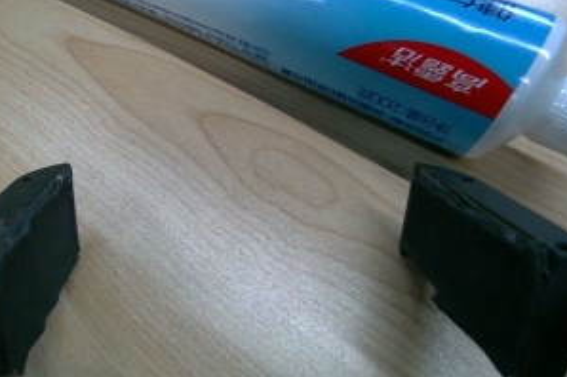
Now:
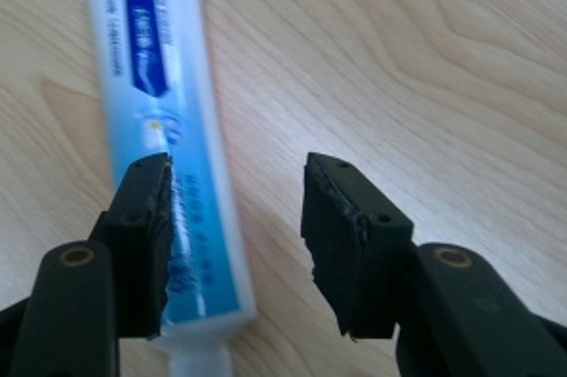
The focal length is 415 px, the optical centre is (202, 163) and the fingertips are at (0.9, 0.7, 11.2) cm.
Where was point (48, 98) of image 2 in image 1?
[74, 52]
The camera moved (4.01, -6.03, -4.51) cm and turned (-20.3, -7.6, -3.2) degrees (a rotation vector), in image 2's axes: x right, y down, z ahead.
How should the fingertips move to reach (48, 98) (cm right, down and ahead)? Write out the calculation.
Same point in image 1: (74, 52)
Lens distortion: small
Without the rotation = (74, 52) rotated by (20.3, 7.6, 3.2) degrees = (127, -130)
Shift in y = -130 - 98 = -228 px
Pixels from centre = -130 - 163 = -293 px
Depth = (focal length * move down - pixels from centre * move ahead) / shift = (415 * (-6.03) - (-293) * (-4.51)) / (-228) = (-2502.45 - 1321.43) / (-228) = -3823.88 / (-228) = 16.8 cm
Right of the camera = (x - centre x) * depth / focal length = (48 - 202) * 16.8 / 415 = -6.2 cm
Down from the camera = (y - centre y) * depth / focal length = (98 - 163) * 16.8 / 415 = -2.6 cm
From the fingertips = (right, down, depth) - fingertips = (-6.2, -2.6, 16.8) - (0.9, 0.7, 11.2) = (-7.1, -3.3, 5.6) cm
Between the fingers? no
